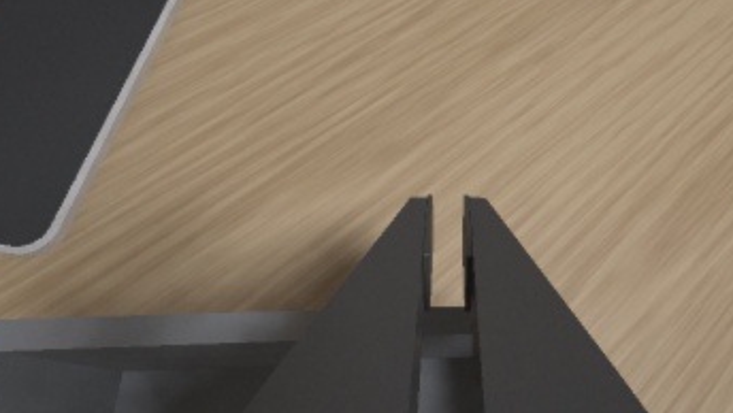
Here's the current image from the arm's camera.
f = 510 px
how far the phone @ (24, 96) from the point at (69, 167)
3.7cm.
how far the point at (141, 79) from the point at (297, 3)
7.4cm.
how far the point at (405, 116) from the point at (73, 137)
12.4cm.
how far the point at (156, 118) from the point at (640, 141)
20.5cm.
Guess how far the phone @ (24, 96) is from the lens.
21.3cm.
